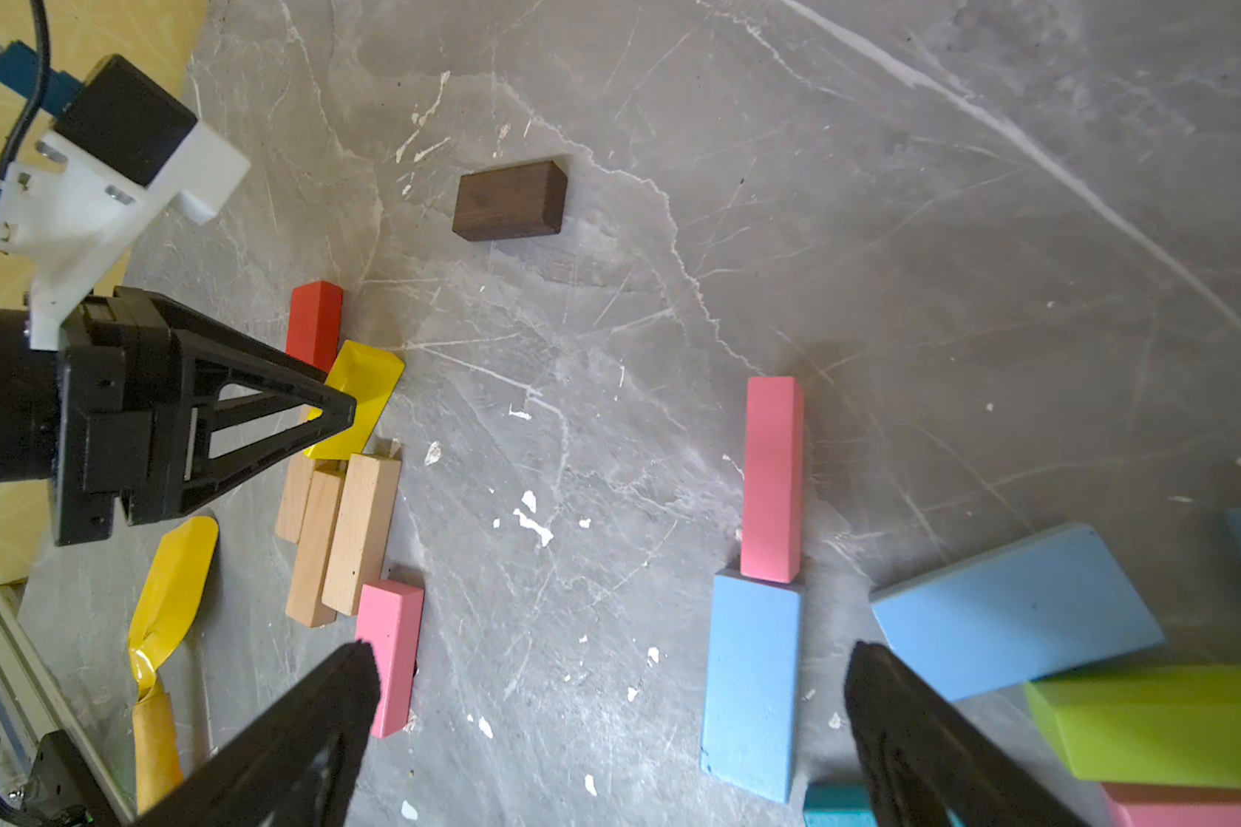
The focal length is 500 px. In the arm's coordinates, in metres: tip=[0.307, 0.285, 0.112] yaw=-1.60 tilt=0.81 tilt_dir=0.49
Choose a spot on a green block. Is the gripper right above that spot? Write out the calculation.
Green block: pixel (1165, 723)
Where the gripper would land: (721, 599)
Offset right in the image ≈ 0.104 m
Offset up in the image ≈ -0.016 m
Image right, in the arm's axes = (cos(yaw), sin(yaw)) = (cos(-1.60), sin(-1.60)) = (-0.029, -1.000)
Image up, in the arm's axes = (-sin(yaw), cos(yaw)) = (1.000, -0.029)
Move = offset right · image right + offset up · image up = 0.104 · (-0.029, -1.000) + (-0.016) · (1.000, -0.029) = (-0.019, -0.104) m
Goal = tip + move = (0.307, 0.285) + (-0.019, -0.104) = (0.288, 0.181) m
Distance to move = √((-0.019)² + (-0.104)²) = 0.106 m
Lined up (within 0.02 m)? 0.106 ≥ 0.02, so no
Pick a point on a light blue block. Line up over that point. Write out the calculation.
Light blue block: pixel (751, 676)
Where the gripper would land: (721, 599)
Offset right in the image ≈ 0.009 m
Offset up in the image ≈ -0.022 m
Image right, in the arm's axes = (cos(yaw), sin(yaw)) = (cos(-1.60), sin(-1.60)) = (-0.029, -1.000)
Image up, in the arm's axes = (-sin(yaw), cos(yaw)) = (1.000, -0.029)
Move = offset right · image right + offset up · image up = 0.009 · (-0.029, -1.000) + (-0.022) · (1.000, -0.029) = (-0.022, -0.008) m
Goal = tip + move = (0.307, 0.285) + (-0.022, -0.008) = (0.285, 0.277) m
Distance to move = √((-0.022)² + (-0.008)²) = 0.023 m
Lined up already (within 0.02 m)? 0.023 ≥ 0.02, so no
